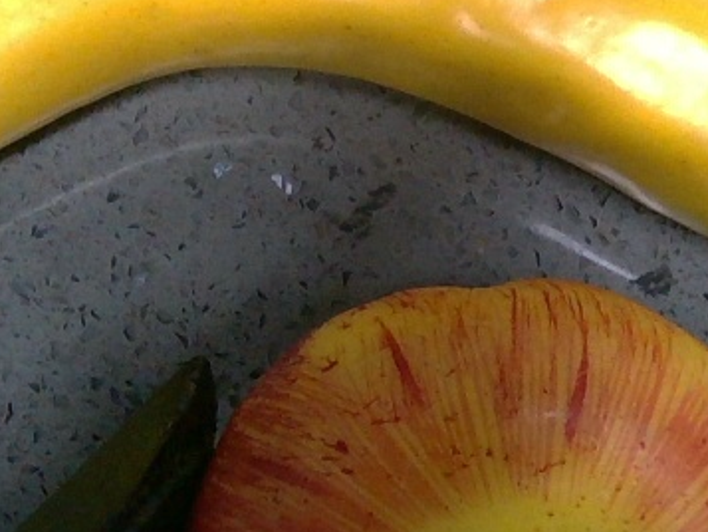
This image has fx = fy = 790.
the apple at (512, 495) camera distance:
70 mm.
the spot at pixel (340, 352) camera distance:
75 mm.
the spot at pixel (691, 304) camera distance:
137 mm.
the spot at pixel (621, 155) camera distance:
117 mm.
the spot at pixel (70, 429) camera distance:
131 mm.
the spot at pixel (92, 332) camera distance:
134 mm.
